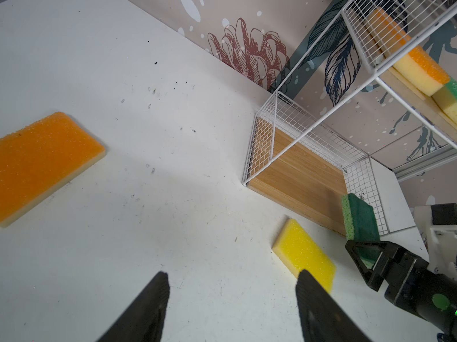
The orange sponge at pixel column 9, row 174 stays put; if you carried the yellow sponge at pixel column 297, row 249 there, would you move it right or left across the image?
Left
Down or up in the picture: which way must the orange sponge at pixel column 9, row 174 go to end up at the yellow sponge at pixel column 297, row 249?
Down
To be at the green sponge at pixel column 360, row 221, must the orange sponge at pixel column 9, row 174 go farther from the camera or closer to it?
Farther
